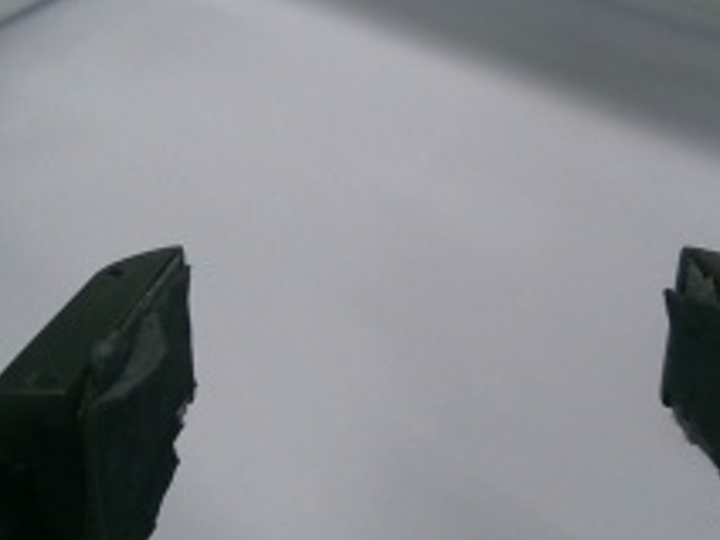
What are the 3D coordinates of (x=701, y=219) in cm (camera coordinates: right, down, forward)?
(9.9, -1.5, 21.2)

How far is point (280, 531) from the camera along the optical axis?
8.02 inches

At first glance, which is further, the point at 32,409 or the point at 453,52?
the point at 453,52

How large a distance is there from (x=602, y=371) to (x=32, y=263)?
8.08 inches

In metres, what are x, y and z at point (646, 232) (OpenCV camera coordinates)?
(0.084, -0.011, 0.215)

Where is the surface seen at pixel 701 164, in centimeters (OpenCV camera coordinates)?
(10.3, -3.2, 22.0)

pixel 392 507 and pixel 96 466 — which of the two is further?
pixel 392 507

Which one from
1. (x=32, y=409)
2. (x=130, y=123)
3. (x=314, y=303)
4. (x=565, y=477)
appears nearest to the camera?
(x=32, y=409)

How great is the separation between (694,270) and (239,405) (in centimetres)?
15.9

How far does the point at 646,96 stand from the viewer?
0.24 metres

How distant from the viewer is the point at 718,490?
179 mm

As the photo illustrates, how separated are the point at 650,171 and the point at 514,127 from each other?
46 millimetres

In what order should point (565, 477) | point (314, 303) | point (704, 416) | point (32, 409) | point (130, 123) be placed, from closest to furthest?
point (32, 409) < point (704, 416) < point (565, 477) < point (314, 303) < point (130, 123)

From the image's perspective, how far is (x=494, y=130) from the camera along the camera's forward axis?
0.812 feet

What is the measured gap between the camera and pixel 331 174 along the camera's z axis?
0.846 ft

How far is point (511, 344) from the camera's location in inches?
8.29

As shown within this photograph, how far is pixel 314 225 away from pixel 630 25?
129 mm

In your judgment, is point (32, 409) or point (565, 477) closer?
point (32, 409)

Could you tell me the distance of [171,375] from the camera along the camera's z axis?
0.09 meters

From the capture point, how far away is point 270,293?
24.1 centimetres

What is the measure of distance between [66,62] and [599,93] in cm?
22.9

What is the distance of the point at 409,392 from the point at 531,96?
11.0cm

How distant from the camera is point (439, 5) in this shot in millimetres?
282
